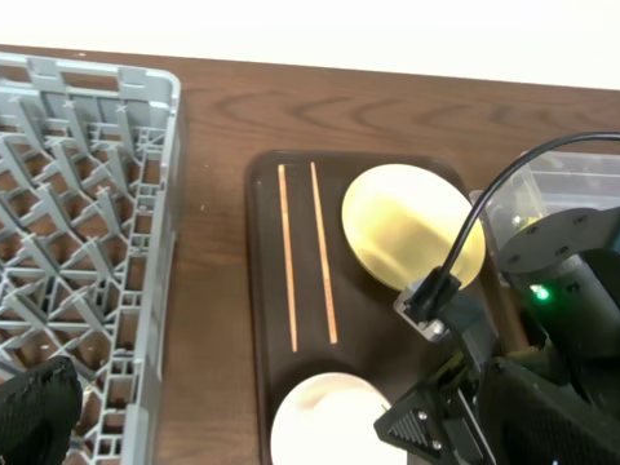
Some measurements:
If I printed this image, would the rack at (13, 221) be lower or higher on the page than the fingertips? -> higher
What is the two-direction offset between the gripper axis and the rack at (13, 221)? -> 274 mm to the left and 109 mm down
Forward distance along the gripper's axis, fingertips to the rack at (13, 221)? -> approx. 326 mm
